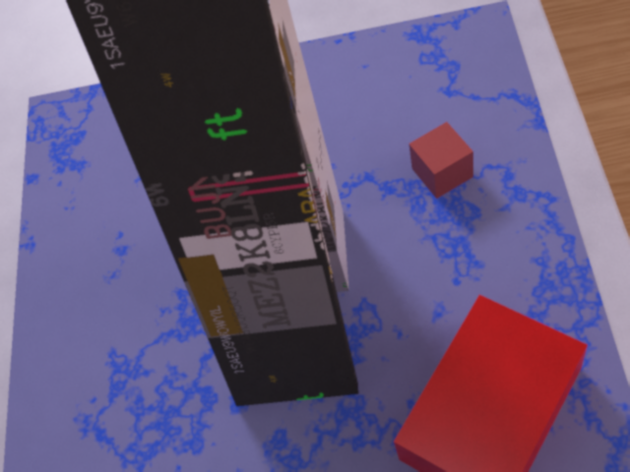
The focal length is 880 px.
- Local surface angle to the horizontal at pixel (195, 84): 76°
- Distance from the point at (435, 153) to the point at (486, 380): 5.1 inches
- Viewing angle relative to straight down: 31°
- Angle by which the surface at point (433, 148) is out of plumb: 90°
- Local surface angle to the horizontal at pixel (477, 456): 0°
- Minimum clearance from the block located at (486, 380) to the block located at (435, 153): 2.9 inches
